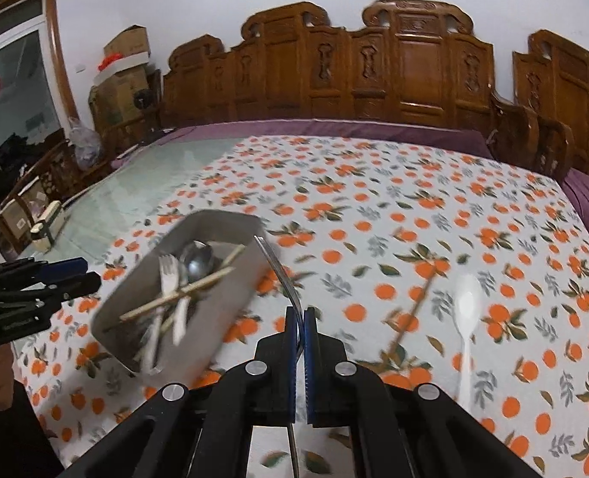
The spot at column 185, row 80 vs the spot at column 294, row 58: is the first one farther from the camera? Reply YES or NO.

YES

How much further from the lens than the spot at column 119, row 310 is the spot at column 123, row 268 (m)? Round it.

The depth of the spot at column 123, row 268 minus the depth of the spot at column 119, row 310 comes out to 0.11 m.

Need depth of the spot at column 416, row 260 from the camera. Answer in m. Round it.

The spot at column 416, row 260 has a depth from the camera of 0.28 m.

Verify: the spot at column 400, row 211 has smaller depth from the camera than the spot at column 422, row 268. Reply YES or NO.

NO

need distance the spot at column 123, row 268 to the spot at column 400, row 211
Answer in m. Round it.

The distance separating the spot at column 123, row 268 and the spot at column 400, row 211 is roughly 0.43 m.

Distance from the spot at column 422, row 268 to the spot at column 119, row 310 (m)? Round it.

The distance separating the spot at column 119, row 310 and the spot at column 422, row 268 is roughly 0.34 m.

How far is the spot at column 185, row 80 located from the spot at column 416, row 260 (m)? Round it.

The vector from the spot at column 185, row 80 to the spot at column 416, row 260 has a length of 1.92 m.

